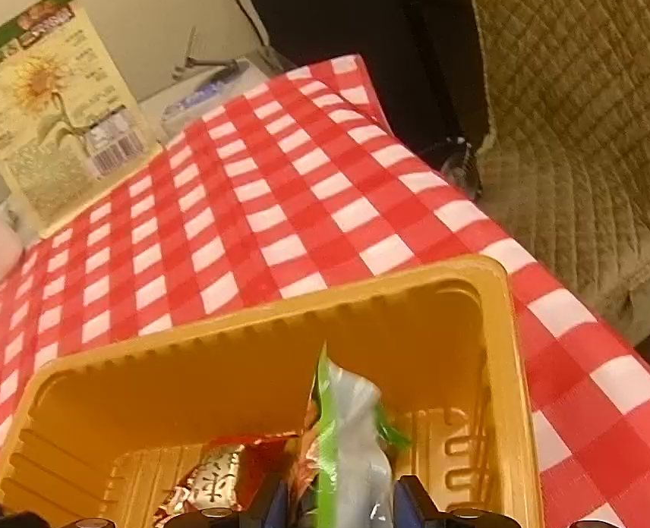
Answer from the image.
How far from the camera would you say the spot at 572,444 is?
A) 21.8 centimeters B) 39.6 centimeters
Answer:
A
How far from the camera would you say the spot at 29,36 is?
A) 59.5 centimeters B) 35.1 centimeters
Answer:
A
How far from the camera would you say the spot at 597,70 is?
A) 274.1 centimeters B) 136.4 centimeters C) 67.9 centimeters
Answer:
C
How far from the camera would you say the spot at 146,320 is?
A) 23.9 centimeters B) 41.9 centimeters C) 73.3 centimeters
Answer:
B
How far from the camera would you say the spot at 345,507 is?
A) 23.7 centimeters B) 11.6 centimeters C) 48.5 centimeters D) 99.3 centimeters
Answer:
B
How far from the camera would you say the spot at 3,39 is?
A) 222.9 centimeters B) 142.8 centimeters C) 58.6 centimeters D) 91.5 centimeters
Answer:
C
